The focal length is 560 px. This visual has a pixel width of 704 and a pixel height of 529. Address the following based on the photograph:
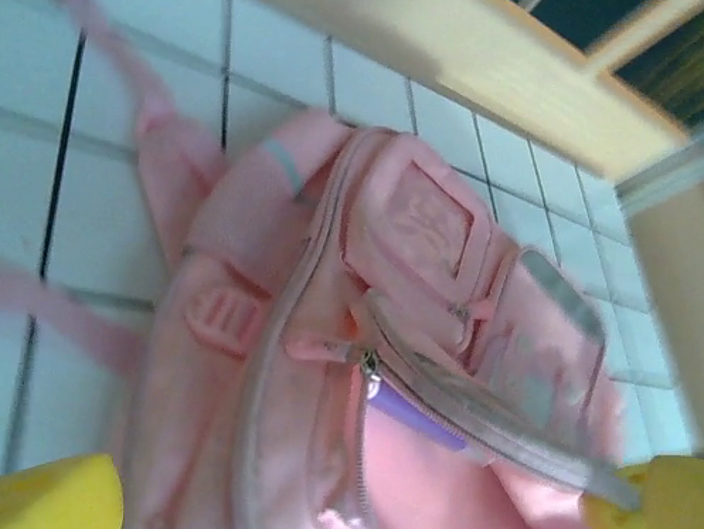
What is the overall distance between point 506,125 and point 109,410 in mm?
556

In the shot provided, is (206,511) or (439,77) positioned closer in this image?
(206,511)

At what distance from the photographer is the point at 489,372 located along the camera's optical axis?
36.8 centimetres

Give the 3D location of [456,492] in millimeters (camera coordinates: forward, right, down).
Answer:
(308, 59, 128)

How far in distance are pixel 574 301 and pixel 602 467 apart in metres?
0.29

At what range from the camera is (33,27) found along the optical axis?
0.36 m

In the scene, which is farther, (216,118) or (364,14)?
(364,14)

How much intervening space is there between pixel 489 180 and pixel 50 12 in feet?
1.38

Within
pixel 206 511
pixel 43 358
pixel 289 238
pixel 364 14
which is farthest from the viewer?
pixel 364 14

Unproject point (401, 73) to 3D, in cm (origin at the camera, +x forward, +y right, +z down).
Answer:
(58.7, 5.2, -19.9)

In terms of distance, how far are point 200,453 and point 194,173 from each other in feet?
0.67

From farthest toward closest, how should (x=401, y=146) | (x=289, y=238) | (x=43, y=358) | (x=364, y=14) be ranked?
(x=364, y=14) → (x=401, y=146) → (x=289, y=238) → (x=43, y=358)

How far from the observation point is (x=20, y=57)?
1.125 ft

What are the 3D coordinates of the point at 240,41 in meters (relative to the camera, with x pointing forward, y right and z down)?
(0.461, -0.090, -0.180)

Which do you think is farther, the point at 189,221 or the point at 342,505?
the point at 189,221

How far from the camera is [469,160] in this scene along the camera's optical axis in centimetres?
59.6

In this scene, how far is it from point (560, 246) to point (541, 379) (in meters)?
0.28

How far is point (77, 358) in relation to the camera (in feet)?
0.96

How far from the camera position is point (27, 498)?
0.246ft

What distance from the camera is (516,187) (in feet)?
2.08

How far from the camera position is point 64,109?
34.6 centimetres

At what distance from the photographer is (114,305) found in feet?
1.03

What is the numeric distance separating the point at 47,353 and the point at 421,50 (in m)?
0.47
